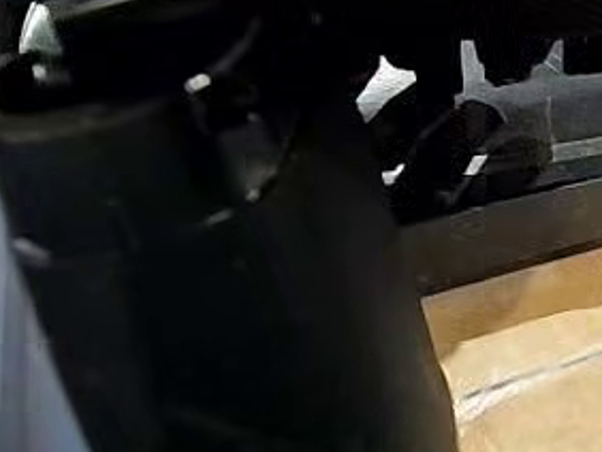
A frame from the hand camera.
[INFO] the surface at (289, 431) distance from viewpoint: 0.07 m
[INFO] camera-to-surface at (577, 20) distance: 0.06 m
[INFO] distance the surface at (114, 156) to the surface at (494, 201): 0.10 m
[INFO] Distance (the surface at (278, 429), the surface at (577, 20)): 0.05 m
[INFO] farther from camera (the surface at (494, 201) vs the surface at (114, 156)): the surface at (494, 201)
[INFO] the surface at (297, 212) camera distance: 0.06 m
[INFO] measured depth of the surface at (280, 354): 0.06 m
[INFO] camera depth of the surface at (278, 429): 0.07 m
